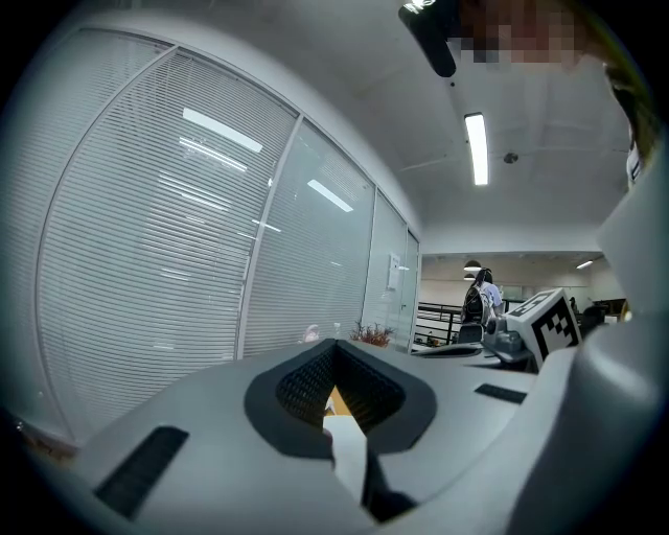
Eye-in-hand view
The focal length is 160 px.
The surface at <372, 185> and the surface at <269, 316> sit about 1.58 meters from each other.
The estimated depth of the surface at <360, 207> from the camera is 1.40 meters.
The estimated depth of the surface at <372, 185> from the camera is 1.58 meters.
